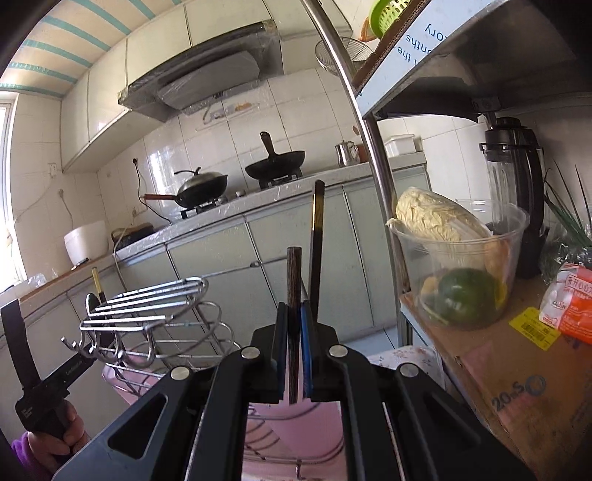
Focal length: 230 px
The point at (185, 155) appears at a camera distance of 129 cm.
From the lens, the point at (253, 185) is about 135 cm away.
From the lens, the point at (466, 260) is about 27 cm away.
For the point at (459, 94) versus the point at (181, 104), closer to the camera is the point at (459, 94).
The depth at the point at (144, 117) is 100 cm.
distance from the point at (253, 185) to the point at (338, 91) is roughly 84 cm
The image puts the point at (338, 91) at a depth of 117 cm.
